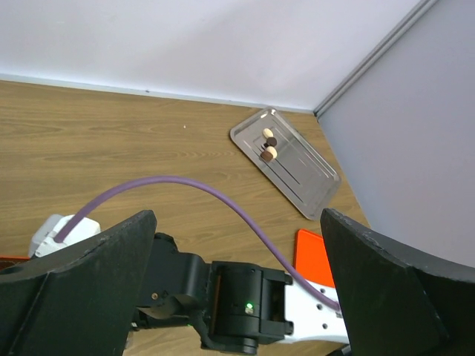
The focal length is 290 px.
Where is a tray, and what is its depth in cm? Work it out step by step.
Position in the image: (300, 173)
Endpoints: (248, 118), (328, 202)
Size in pixels = sqrt((328 - 248)^2 + (202 - 118)^2) = 116 px
Actual size: about 35.1 cm
Depth = focal length * actual size / size in pixels = 290 * 35.1 / 116 = 87.8 cm
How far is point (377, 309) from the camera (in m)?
0.088
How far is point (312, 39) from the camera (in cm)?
80.4
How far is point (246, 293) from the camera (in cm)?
28.3
